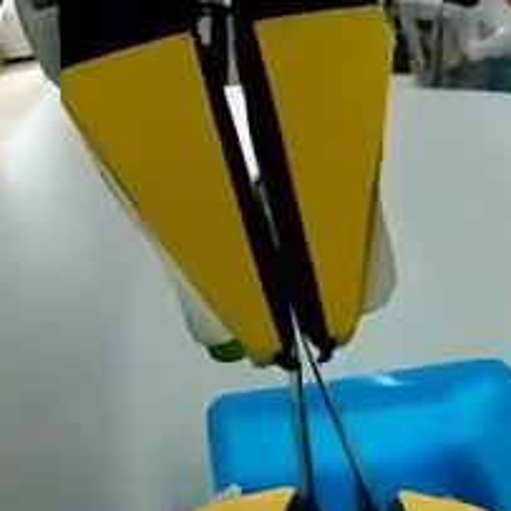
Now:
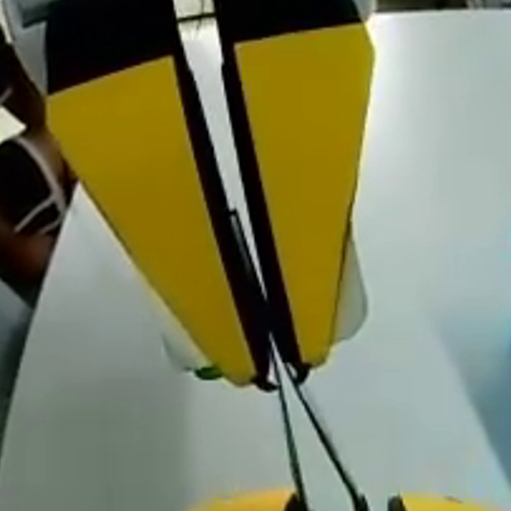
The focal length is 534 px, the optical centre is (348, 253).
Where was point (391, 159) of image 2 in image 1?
hidden
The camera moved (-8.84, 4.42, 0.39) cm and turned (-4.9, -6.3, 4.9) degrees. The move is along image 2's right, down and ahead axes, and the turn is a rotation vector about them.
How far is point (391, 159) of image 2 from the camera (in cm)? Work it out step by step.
Same point in image 1: hidden, so can't triangulate
Depth ≈ 33.6 cm
